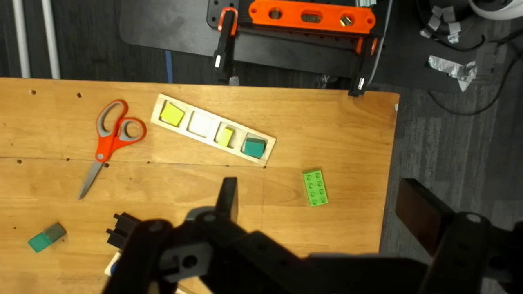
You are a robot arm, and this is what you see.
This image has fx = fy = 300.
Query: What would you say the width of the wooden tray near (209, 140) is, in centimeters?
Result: Something like 5 cm.
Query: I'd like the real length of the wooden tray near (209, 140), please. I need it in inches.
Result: I make the wooden tray near (209, 140) about 8 in.
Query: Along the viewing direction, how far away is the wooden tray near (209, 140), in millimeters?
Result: Estimated at 529 mm.
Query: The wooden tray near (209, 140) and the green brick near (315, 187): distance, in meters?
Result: 0.21 m or so.
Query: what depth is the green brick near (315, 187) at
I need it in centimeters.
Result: It's roughly 54 cm from the lens.
